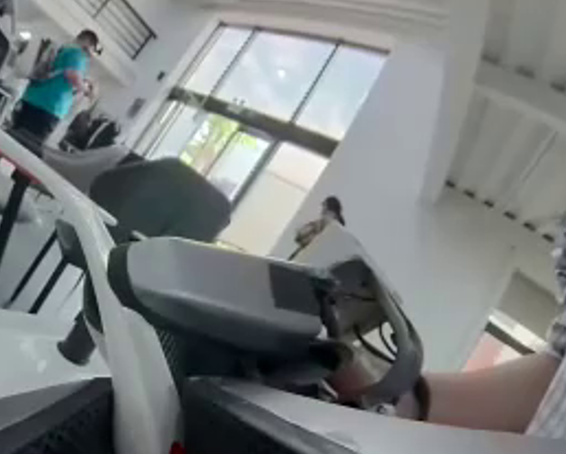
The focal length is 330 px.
Need depth of the white handle near [141, 382] from the camera. I need it in m. -> 0.09
Need depth of the spot at pixel [431, 183] from the camera. I need it in m. -> 3.50
Need depth of the spot at pixel [244, 108] from the camera. I need it in m. -> 5.10
Need depth of the spot at pixel [277, 99] from the camera. I need it in m. -> 5.04
